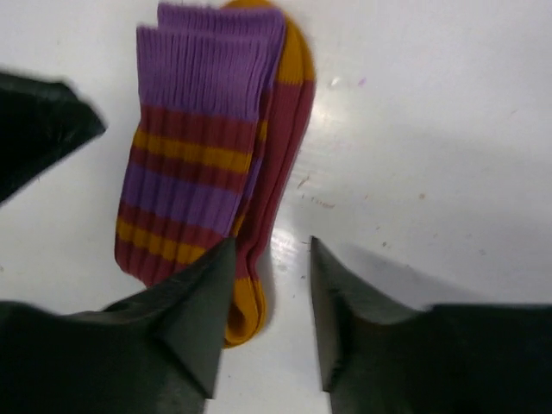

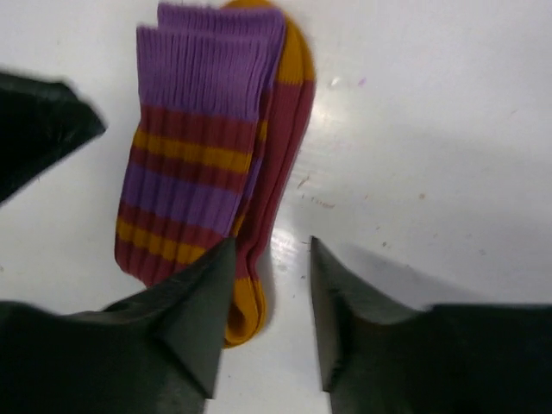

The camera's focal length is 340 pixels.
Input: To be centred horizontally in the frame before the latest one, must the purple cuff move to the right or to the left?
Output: Right.
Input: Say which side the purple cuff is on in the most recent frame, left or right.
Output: Left.
